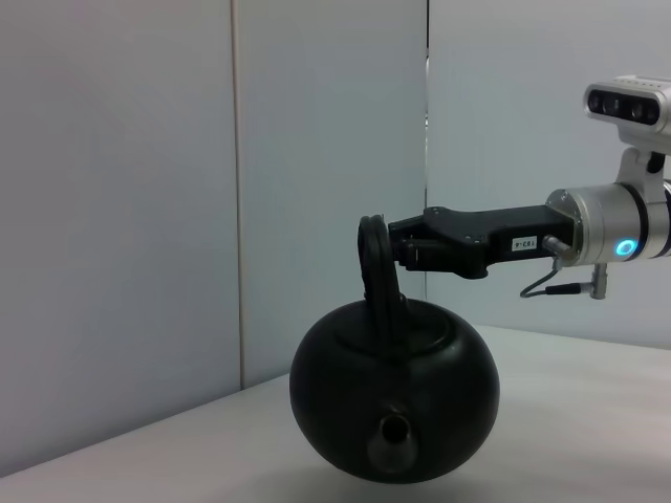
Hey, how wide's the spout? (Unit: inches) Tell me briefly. Roughly 1.0 inches.
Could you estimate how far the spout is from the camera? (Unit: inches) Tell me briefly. Roughly 13.9 inches from the viewpoint.
